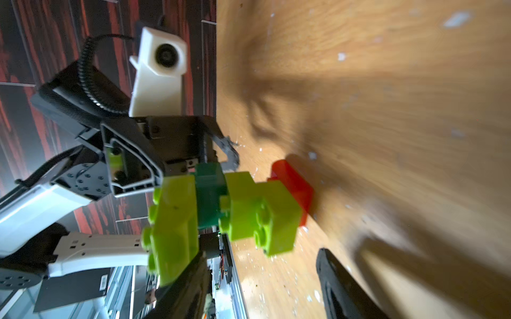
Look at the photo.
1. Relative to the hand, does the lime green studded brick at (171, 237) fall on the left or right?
left
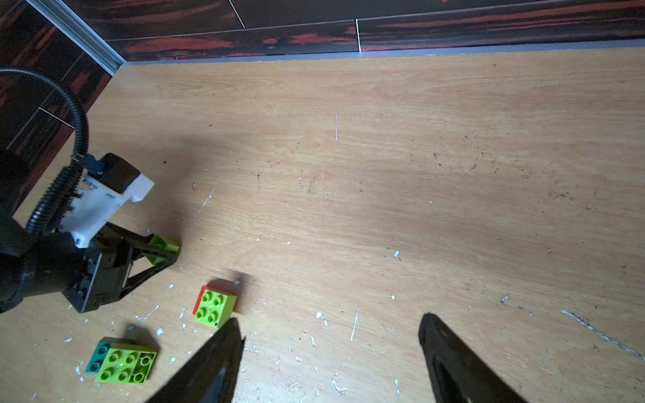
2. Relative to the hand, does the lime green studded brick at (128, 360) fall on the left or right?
left
